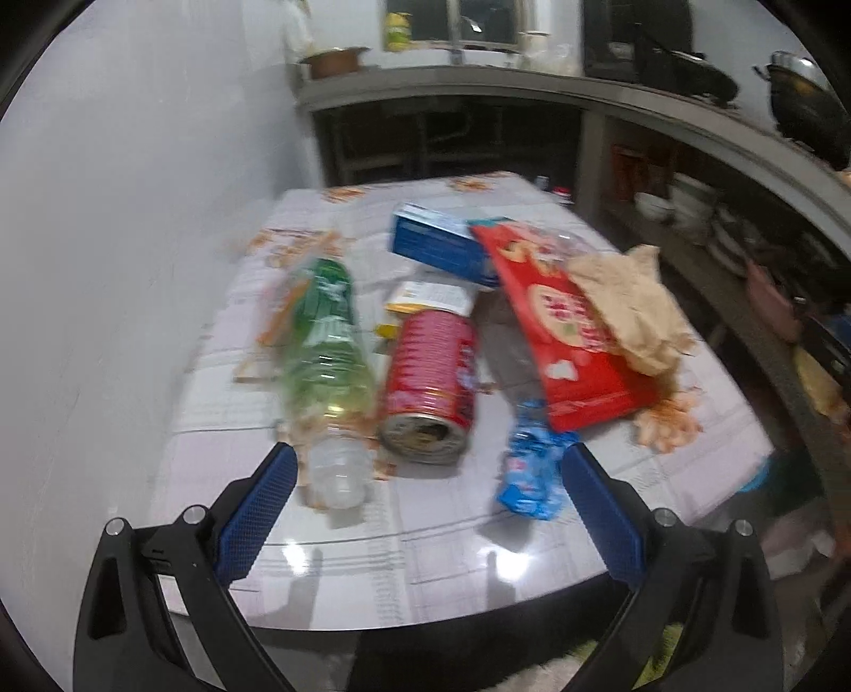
Is the width of the red can located at <430, 393> shorter than 0.1 m? Write 1 for yes and 0 for no. 1
how far and which way, in camera directions (left/right, up/down, forward/back), is the blue box located at <435, 239> from the red snack bag located at <589, 382>? left 0.103 m; up 0.123 m; forward 0.076 m
Compared with the red snack bag located at <589, 382>, which side is the red can located at <430, 393> on in the image, left or right? left
From where the camera sits, is the red can located at <430, 393> farther or closer than the blue box located at <435, 239>? closer
With the blue box located at <435, 239> as the destination, does the blue wrapper located at <533, 491> travel closer to the camera or farther from the camera? farther
